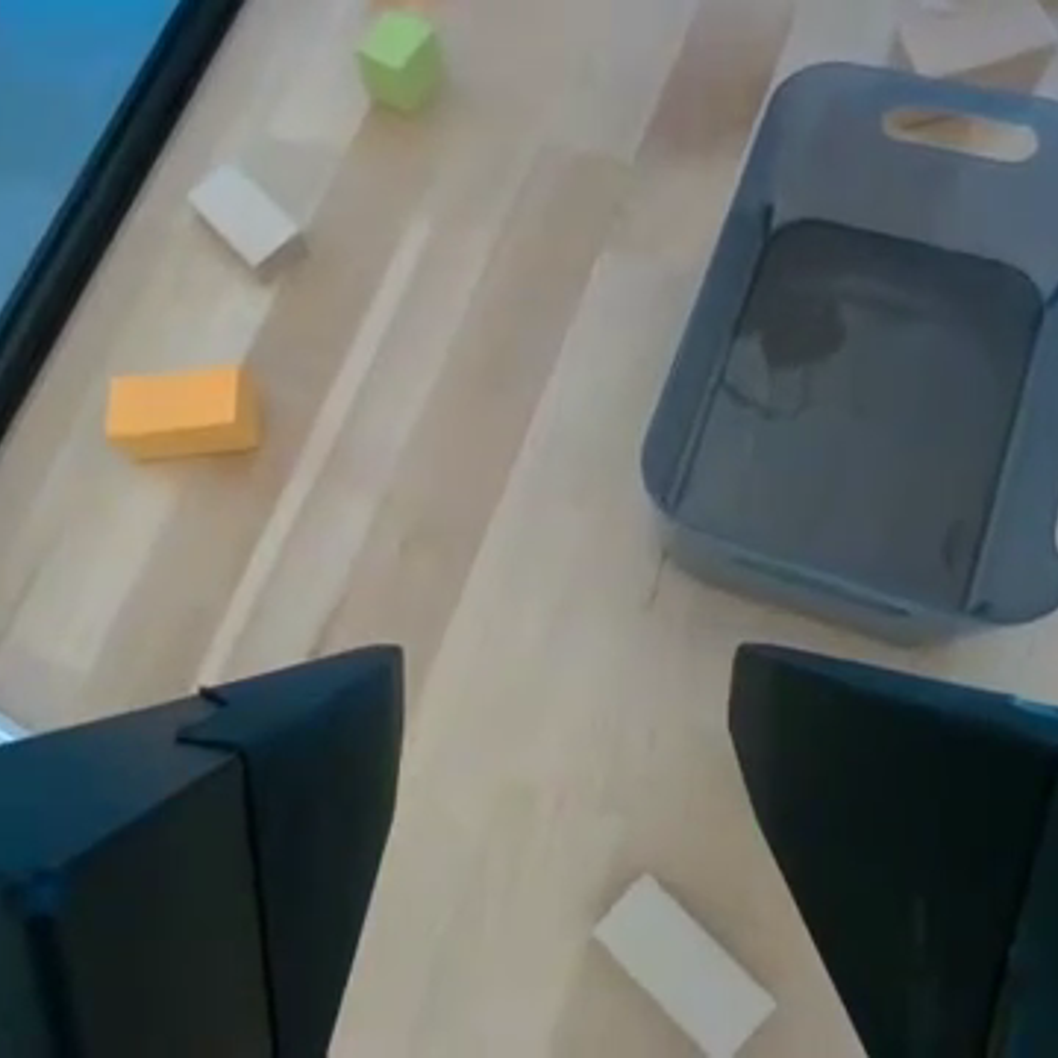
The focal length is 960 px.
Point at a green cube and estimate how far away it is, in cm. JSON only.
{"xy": [401, 57], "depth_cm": 46.4}
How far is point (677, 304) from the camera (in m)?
0.431
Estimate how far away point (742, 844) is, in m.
0.353
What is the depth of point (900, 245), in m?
0.416
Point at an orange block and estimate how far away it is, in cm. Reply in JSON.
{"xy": [186, 412], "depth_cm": 41.8}
